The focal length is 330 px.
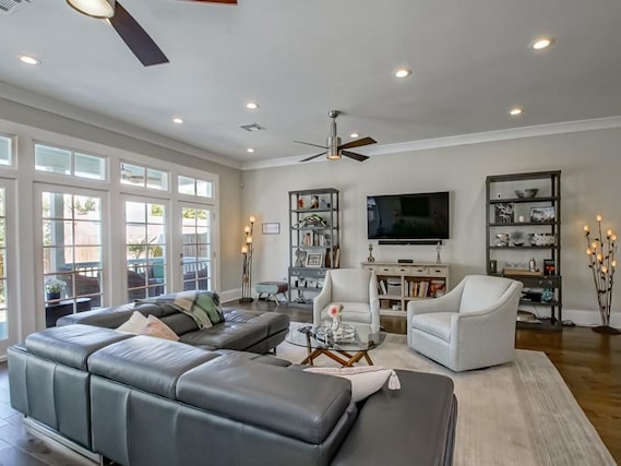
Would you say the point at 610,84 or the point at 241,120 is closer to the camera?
the point at 610,84

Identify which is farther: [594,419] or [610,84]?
[610,84]

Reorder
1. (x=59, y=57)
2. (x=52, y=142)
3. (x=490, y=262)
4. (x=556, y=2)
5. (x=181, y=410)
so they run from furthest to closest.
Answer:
(x=490, y=262)
(x=52, y=142)
(x=59, y=57)
(x=556, y=2)
(x=181, y=410)

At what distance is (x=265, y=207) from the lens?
22.9ft

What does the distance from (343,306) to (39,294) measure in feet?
11.6

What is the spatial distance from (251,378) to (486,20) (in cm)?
285

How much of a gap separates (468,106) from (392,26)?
202 cm

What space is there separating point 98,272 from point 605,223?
7.06 metres

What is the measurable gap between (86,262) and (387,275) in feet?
14.2

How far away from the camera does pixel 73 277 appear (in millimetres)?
4300

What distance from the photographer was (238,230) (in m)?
7.19

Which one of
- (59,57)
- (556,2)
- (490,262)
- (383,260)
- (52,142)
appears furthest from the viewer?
(383,260)

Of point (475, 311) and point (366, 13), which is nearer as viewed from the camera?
point (366, 13)

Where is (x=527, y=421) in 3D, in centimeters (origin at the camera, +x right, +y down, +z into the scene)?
(152, 132, 223)

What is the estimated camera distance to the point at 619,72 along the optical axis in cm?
310

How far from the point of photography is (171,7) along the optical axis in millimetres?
2314

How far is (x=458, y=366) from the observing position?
9.94ft

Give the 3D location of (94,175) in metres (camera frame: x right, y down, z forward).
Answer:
(-2.90, -0.78, 4.55)

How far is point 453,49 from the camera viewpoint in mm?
2757

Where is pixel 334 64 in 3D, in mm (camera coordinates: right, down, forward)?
(228, -1565, 3054)

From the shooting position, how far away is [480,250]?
5123 millimetres

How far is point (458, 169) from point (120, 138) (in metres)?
5.18

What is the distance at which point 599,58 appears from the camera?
2852 mm
